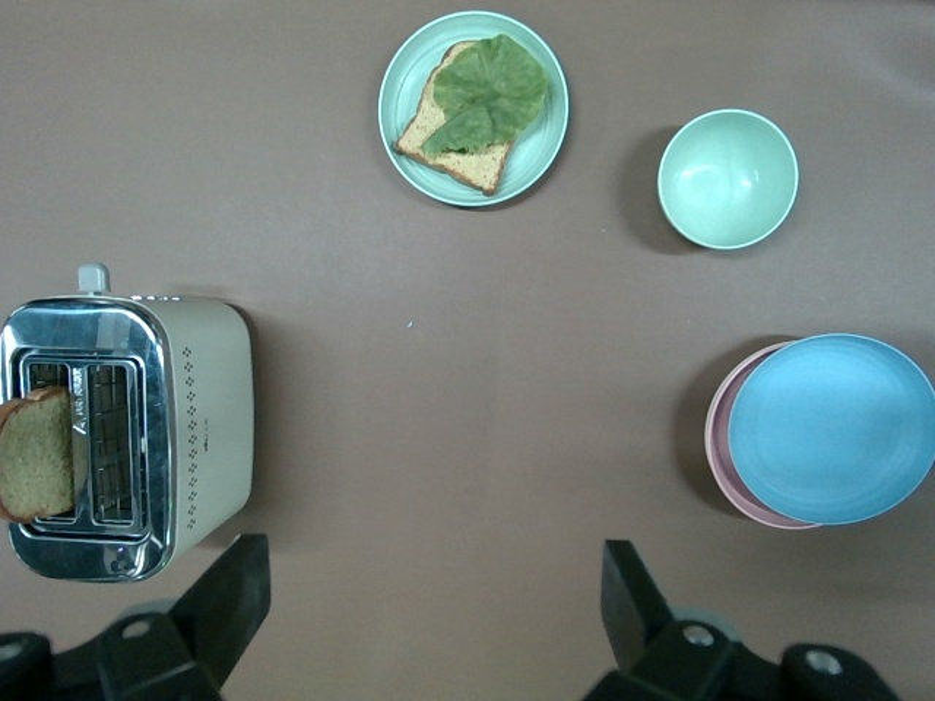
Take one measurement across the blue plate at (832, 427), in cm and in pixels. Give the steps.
Real size ≈ 19.2 cm
Opposite edges: (831, 335), (831, 525)
Size in the image = 525 - 335 = 190 px
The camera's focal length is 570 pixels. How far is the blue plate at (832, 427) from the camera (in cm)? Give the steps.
Distance = focal length * real size / size in the image = 570 * 19.2 / 190 = 57.6 cm
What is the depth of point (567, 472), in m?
0.635
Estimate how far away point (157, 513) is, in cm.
48.6
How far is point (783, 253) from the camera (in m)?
0.604
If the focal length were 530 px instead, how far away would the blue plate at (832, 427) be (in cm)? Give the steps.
Distance = focal length * real size / size in the image = 530 * 19.2 / 190 = 53.6 cm
